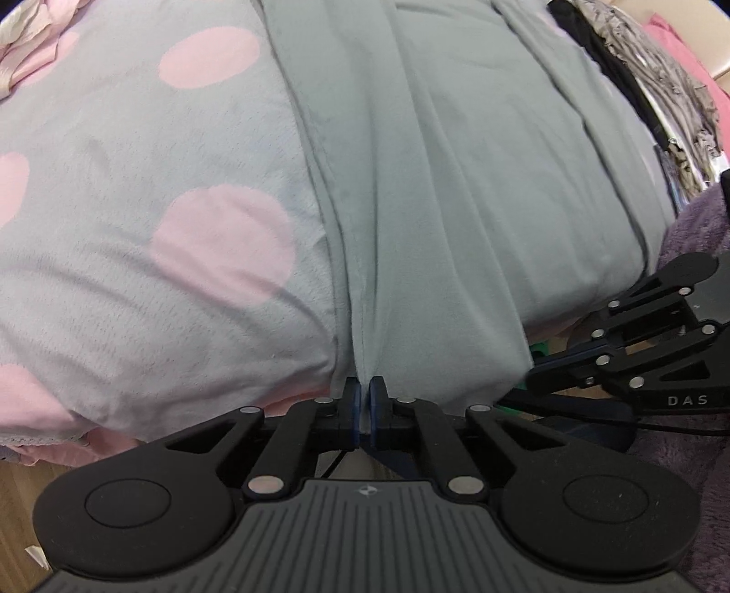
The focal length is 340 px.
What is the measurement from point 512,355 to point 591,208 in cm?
17.0

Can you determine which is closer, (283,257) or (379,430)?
(379,430)

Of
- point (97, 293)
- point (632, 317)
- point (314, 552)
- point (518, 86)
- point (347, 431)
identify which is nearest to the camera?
point (314, 552)

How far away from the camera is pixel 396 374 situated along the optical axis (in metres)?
0.159

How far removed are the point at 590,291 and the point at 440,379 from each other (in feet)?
0.514

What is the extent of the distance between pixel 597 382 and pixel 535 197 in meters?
0.133

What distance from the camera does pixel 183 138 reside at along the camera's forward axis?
0.150m

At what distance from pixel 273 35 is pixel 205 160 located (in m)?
0.117

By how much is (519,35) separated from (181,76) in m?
0.362

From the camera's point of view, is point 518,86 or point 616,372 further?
point 518,86

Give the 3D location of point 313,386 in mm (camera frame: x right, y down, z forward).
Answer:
(-27, 40, 165)

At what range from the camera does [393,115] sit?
17.5 centimetres

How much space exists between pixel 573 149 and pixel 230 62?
29.2cm

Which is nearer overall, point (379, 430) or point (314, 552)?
point (314, 552)

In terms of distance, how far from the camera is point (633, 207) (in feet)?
0.868

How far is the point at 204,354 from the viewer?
0.139 m

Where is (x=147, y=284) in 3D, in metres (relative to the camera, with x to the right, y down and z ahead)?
(-0.102, -0.010, 0.134)

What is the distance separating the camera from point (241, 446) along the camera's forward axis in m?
0.075

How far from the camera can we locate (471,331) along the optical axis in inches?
6.43

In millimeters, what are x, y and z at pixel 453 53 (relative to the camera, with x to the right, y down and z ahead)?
(71, -209, 219)

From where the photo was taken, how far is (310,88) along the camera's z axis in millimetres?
173

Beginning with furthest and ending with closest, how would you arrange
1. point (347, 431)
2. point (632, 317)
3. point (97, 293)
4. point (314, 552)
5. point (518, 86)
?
point (518, 86), point (632, 317), point (97, 293), point (347, 431), point (314, 552)

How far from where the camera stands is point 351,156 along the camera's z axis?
0.170 meters
